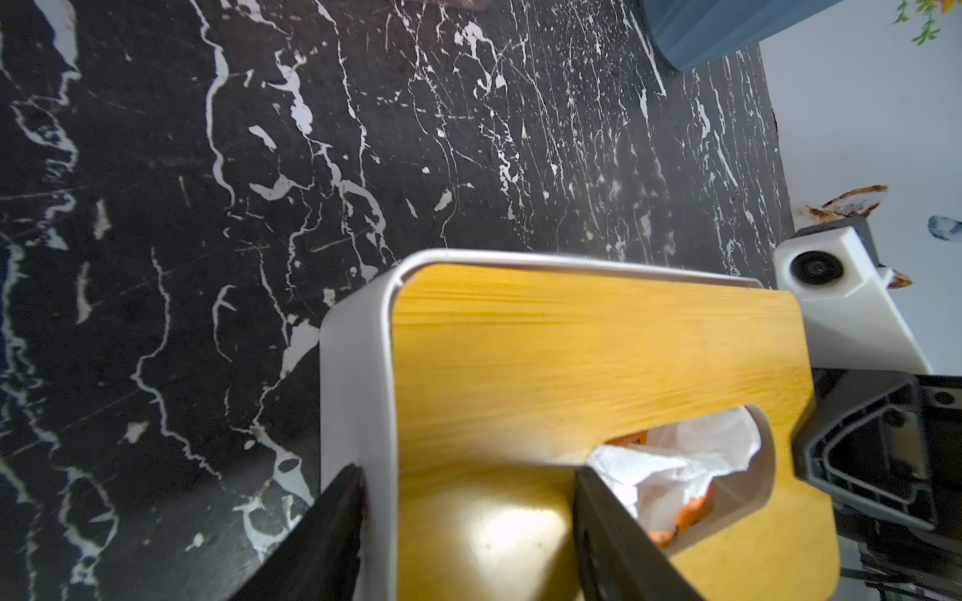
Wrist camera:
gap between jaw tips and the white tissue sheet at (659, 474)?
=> approx. 6.1 cm
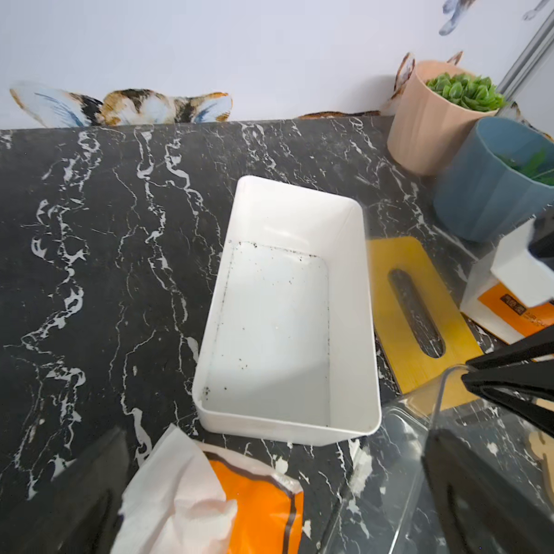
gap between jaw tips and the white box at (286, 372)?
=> approx. 21.5 cm
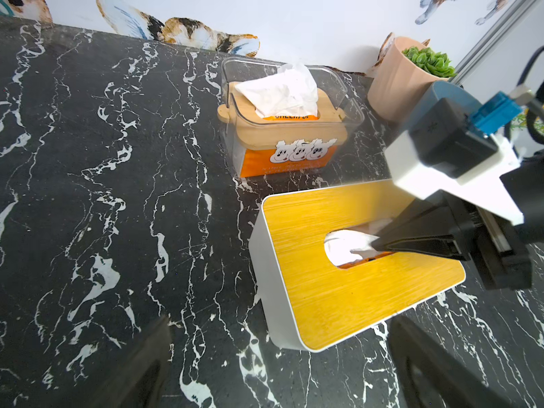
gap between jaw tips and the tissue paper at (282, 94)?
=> approx. 25.0 cm
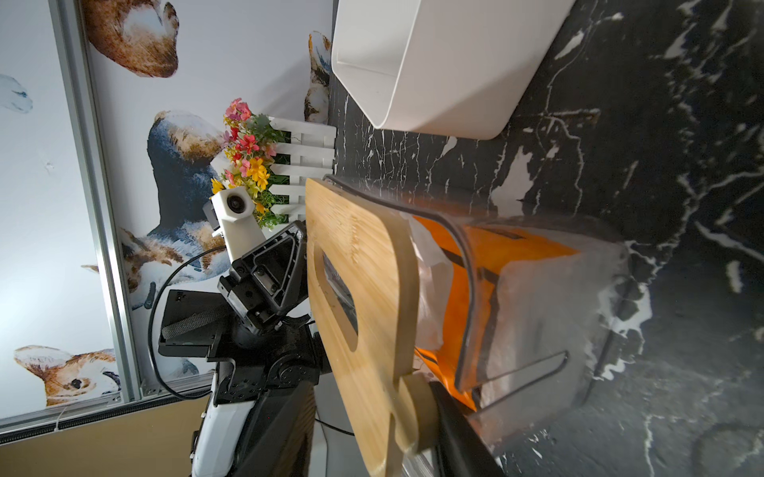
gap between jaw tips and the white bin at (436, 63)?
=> approx. 14.8 cm
